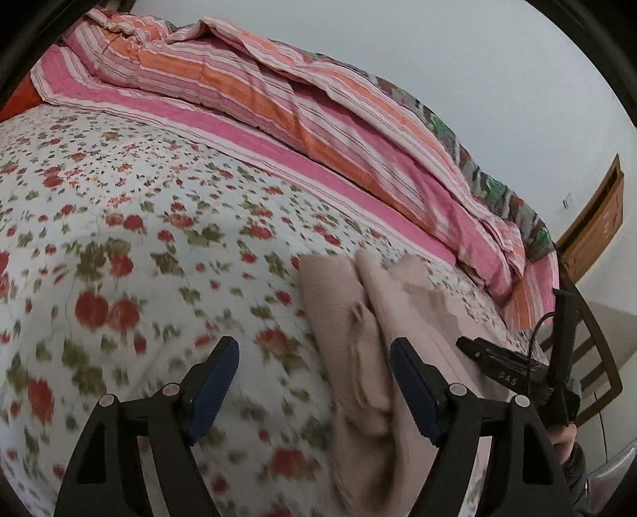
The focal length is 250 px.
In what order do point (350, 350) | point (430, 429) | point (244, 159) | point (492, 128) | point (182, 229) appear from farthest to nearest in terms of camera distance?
1. point (492, 128)
2. point (244, 159)
3. point (182, 229)
4. point (350, 350)
5. point (430, 429)

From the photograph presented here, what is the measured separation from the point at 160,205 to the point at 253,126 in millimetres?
294

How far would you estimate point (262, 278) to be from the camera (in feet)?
0.594

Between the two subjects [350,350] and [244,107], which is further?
[244,107]

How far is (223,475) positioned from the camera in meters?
0.081

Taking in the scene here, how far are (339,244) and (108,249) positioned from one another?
246 mm

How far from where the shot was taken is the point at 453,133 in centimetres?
53.4

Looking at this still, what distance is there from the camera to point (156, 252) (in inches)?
5.56

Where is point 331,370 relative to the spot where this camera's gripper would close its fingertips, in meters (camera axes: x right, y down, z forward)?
(0.011, 0.025, 0.018)

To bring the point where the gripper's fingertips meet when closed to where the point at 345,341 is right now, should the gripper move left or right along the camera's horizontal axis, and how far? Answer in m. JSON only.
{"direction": "right", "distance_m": 0.020}

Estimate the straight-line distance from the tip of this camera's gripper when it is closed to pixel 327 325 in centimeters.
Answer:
3.1

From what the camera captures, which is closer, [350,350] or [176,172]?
[350,350]

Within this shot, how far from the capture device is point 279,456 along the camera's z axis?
10.2 centimetres

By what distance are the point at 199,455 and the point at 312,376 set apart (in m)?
0.085

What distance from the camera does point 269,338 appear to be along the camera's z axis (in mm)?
148

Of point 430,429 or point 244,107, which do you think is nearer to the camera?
point 430,429

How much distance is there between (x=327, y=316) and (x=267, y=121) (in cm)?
36.1

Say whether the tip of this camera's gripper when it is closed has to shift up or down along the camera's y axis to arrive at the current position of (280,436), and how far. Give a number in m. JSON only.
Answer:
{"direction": "down", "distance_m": 0.051}

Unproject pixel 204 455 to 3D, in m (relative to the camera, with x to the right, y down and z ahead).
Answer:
(-0.052, 0.084, 0.083)

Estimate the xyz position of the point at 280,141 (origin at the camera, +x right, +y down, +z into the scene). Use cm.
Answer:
(-6.1, -24.6, 39.6)

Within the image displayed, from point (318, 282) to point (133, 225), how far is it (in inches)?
5.76

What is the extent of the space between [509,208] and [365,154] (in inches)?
22.45

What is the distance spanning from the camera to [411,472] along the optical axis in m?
0.099

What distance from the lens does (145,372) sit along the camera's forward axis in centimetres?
9.2

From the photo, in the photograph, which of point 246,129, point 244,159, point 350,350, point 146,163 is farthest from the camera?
point 246,129

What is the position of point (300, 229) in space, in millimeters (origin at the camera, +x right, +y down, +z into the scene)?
(-15, -52, 268)

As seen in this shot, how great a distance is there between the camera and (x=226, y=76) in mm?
288
